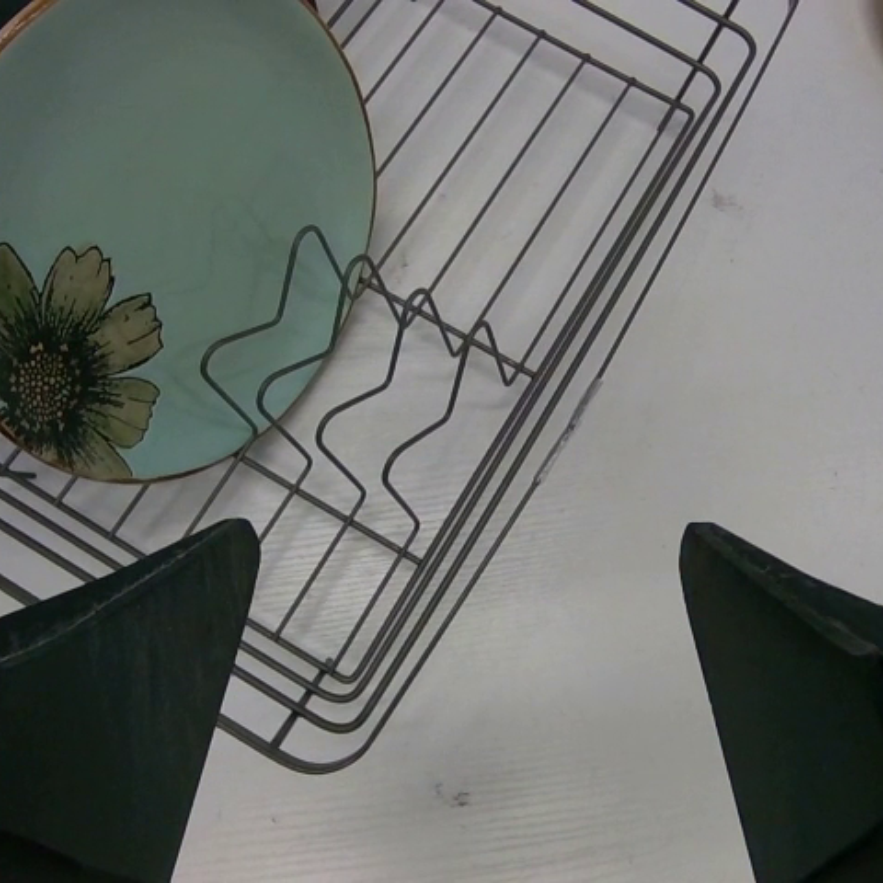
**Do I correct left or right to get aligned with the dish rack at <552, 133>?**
Going by the photo, right.

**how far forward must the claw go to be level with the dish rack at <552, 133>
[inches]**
That'd be 13.0 inches.

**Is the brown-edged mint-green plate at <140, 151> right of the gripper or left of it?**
left

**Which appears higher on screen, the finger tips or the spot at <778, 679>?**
In the photo, the finger tips appear higher than the spot at <778, 679>.

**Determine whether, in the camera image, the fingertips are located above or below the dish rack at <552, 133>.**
In the camera image, the fingertips are below the dish rack at <552, 133>.

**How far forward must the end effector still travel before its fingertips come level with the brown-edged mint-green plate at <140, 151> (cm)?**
15.1 centimetres or so.

